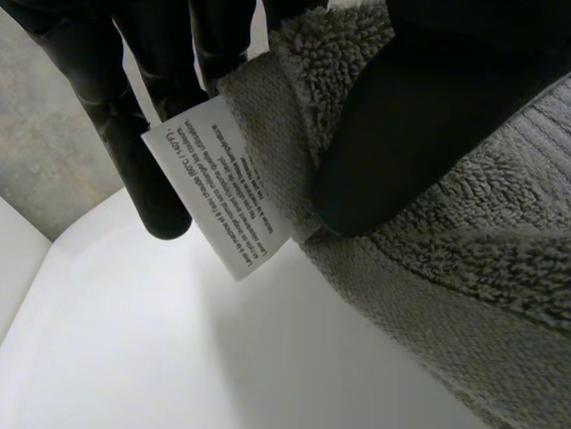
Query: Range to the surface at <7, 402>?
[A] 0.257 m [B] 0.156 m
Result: [A] 0.257 m
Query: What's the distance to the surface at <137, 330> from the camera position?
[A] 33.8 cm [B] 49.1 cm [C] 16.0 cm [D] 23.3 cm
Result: [D] 23.3 cm
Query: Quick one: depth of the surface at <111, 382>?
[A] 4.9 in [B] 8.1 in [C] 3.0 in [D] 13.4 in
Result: [B] 8.1 in
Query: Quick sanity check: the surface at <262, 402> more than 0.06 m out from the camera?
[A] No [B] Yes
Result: [B] Yes
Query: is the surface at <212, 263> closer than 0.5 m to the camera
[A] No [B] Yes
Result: [B] Yes
